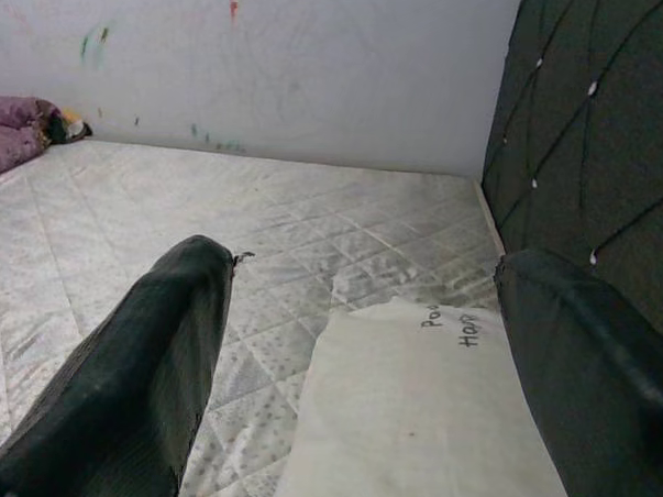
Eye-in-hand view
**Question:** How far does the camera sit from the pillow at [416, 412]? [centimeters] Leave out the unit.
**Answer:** 37.8

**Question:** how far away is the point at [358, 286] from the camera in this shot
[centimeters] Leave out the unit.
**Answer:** 78.8

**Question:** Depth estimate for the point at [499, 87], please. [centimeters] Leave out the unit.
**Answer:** 110.2

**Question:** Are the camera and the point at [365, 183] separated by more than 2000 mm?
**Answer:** no

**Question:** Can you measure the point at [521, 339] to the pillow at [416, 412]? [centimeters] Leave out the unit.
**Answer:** 31.0

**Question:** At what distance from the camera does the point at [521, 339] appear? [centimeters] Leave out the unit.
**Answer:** 9.3

